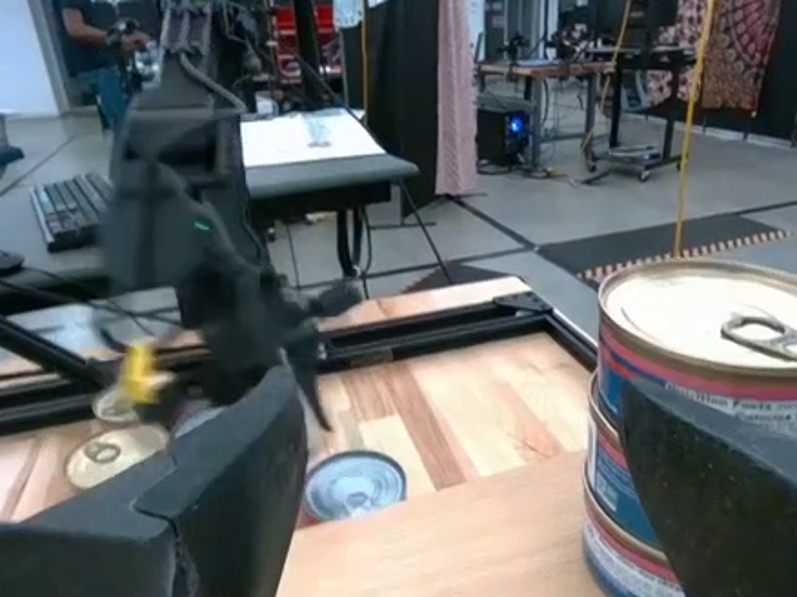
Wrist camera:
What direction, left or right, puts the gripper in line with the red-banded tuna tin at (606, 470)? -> Right
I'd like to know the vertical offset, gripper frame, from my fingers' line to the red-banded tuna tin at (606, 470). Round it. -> Down by 8cm
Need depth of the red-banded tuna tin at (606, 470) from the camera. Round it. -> ~21cm
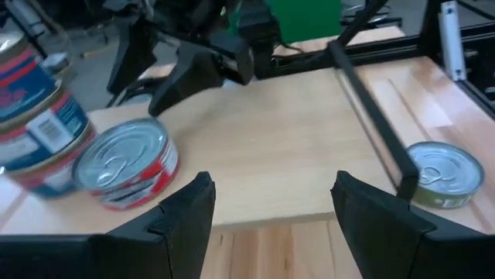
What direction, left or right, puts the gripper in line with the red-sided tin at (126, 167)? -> Left
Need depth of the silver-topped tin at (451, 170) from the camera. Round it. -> ~31cm
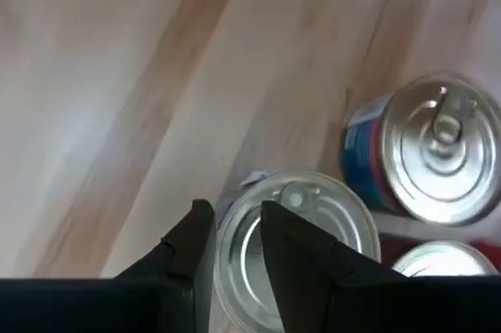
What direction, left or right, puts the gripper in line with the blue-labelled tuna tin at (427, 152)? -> Right
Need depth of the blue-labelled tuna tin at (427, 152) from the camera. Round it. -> ~17cm
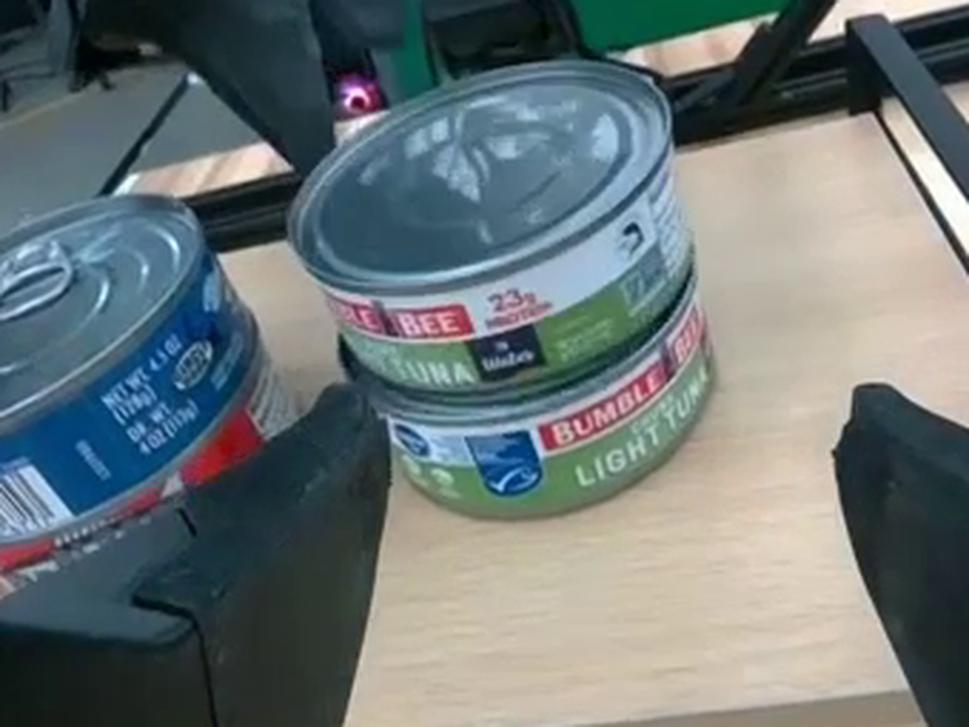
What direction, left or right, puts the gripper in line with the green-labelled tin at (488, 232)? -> Left
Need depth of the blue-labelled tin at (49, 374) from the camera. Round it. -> ~18cm
